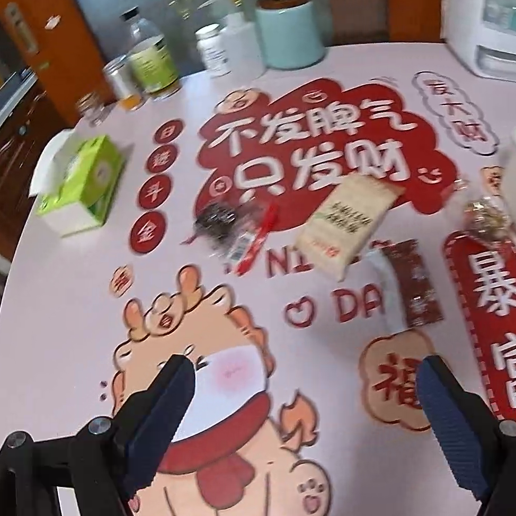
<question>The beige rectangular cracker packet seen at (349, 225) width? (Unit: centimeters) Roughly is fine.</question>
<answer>Around 6cm</answer>
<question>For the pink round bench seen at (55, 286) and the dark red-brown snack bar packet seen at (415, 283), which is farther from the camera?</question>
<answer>The pink round bench</answer>
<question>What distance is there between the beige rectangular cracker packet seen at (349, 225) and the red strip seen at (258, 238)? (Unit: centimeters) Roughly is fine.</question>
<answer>Around 10cm</answer>
